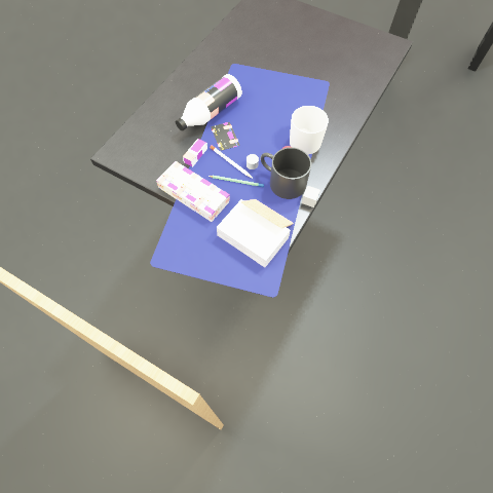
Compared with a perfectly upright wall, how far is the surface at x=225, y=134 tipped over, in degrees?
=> 90
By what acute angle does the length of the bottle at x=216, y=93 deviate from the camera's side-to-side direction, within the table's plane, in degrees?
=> 47
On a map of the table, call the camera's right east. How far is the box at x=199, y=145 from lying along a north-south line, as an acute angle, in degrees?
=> 29
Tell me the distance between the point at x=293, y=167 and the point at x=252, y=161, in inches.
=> 4
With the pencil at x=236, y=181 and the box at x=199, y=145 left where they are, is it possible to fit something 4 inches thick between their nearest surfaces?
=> no
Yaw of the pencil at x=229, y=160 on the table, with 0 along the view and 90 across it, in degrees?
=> 48
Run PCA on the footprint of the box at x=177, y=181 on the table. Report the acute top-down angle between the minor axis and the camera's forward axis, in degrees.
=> 36
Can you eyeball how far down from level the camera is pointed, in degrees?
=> 63
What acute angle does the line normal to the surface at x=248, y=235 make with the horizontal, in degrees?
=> 90
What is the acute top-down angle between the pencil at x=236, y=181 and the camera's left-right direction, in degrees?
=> 12
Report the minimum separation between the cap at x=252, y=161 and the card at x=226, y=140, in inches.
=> 2
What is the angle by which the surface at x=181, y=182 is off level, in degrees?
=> 0
